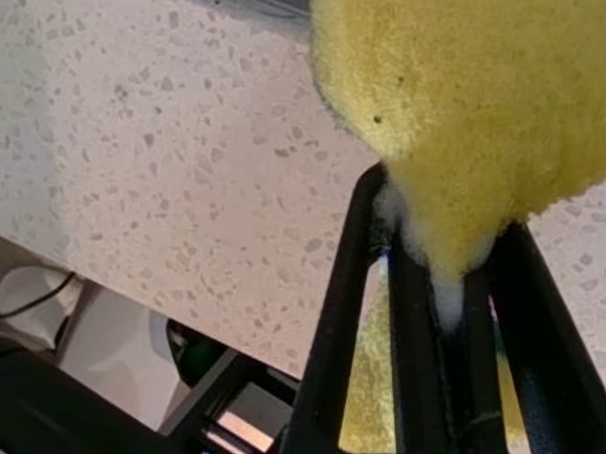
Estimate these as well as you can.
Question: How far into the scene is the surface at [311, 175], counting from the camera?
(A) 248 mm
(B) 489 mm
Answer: A

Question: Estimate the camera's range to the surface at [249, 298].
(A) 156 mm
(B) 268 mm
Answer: B

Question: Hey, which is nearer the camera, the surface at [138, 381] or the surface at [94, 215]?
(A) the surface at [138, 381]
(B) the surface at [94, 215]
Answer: B

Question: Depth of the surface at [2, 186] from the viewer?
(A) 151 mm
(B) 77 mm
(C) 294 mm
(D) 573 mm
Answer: C

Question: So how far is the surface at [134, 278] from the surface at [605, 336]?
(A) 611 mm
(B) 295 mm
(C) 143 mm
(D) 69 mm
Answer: C

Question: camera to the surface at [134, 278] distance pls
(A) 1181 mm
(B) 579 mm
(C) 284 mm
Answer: C

